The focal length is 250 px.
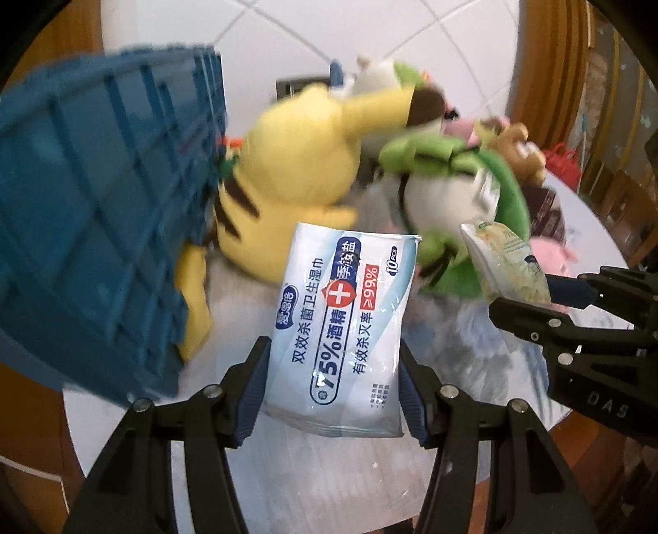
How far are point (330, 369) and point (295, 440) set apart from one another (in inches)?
6.24

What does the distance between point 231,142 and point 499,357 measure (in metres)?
0.561

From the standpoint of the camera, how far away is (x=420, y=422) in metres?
0.069

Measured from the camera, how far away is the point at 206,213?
0.279 meters

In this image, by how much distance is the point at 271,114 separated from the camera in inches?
7.96

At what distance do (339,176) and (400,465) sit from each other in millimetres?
284

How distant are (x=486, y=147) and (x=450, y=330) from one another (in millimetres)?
355

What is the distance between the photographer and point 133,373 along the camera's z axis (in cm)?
11.5

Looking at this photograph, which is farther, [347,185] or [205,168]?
[205,168]

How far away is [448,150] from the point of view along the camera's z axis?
7.33 inches

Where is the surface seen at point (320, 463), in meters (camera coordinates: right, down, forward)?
(-0.008, 0.174, 0.192)

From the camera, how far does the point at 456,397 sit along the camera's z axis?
0.232 ft

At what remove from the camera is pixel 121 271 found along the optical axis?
0.116m

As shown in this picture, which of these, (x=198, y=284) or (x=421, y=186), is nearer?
(x=421, y=186)

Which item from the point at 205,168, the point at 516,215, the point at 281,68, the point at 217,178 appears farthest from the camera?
the point at 281,68

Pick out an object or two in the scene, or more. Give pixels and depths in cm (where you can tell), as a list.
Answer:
- round table (329, 473): 18.5 cm
- green plush (452, 185): 19.4 cm
- blue plastic crate (95, 230)
- tissue pack (506, 263): 11.5 cm
- yellow plush (296, 177): 21.1 cm

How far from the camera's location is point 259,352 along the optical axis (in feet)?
0.334

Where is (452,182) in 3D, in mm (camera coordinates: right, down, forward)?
(111, -85, 193)
